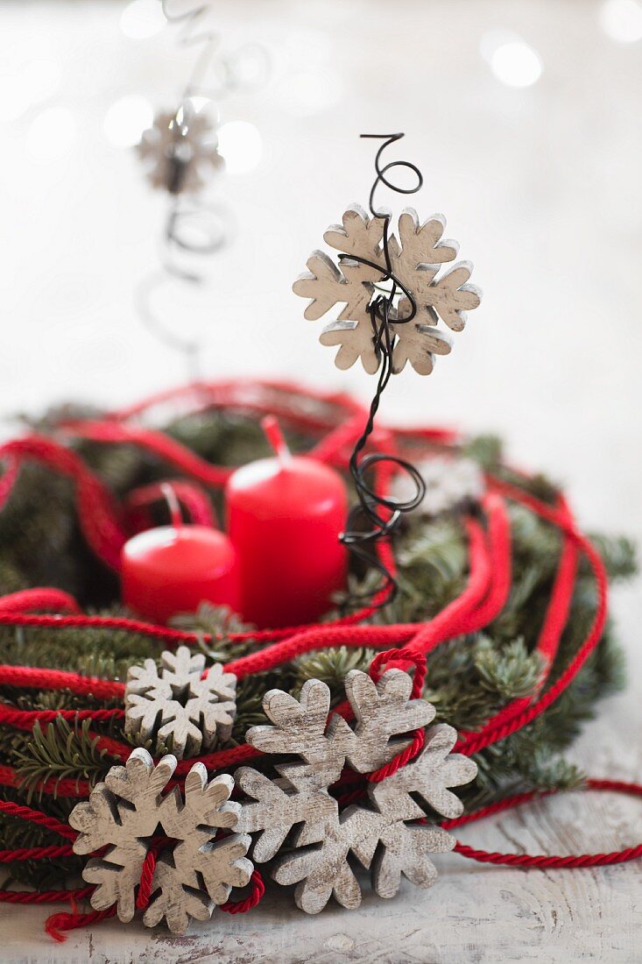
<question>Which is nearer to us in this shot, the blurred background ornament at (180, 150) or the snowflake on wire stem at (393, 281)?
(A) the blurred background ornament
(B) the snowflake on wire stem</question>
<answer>(B) the snowflake on wire stem</answer>
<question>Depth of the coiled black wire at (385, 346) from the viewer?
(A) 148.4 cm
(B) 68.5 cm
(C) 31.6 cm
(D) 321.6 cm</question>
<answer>(B) 68.5 cm</answer>
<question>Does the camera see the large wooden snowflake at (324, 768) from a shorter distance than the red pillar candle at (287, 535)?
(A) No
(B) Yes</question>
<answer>(B) Yes</answer>
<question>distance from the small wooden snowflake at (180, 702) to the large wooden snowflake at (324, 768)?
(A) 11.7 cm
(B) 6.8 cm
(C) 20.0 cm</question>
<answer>(B) 6.8 cm</answer>
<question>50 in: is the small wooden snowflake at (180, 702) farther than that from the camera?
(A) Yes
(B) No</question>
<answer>(B) No</answer>
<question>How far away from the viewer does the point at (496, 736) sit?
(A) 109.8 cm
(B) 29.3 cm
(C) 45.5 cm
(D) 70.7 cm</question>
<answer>(D) 70.7 cm</answer>
